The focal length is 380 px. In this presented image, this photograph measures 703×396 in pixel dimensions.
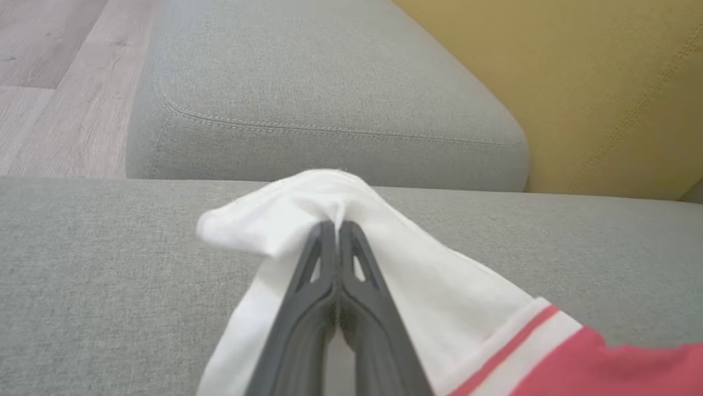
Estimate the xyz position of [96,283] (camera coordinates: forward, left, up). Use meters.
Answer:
(0.183, 0.130, -0.043)

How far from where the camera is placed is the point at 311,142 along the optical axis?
0.438 meters

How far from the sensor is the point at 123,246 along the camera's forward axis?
0.672 feet

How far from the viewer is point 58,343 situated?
0.156 metres

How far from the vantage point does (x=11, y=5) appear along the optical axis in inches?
45.88

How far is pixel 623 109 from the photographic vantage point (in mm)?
529

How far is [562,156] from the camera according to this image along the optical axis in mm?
604

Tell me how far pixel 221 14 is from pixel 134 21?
1.022 meters

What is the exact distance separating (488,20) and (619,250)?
574 millimetres

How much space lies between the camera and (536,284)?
26.3cm

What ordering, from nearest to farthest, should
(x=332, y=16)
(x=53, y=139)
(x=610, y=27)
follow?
(x=610, y=27) → (x=332, y=16) → (x=53, y=139)

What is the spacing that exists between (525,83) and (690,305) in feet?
1.531

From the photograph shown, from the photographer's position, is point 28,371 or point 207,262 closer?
point 28,371

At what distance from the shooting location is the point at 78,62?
1.016m

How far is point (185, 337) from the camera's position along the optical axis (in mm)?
172

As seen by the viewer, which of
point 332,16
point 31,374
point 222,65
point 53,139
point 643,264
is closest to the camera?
point 31,374

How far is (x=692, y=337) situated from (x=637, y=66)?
39.4 centimetres

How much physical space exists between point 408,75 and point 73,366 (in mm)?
520

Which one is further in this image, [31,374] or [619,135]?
[619,135]

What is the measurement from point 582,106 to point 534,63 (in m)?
0.122

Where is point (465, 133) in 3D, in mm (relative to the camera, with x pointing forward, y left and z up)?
(527, -157, 89)

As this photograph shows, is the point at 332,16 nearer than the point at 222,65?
No

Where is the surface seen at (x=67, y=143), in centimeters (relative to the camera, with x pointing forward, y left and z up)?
(77.3, 61.5, 11.8)
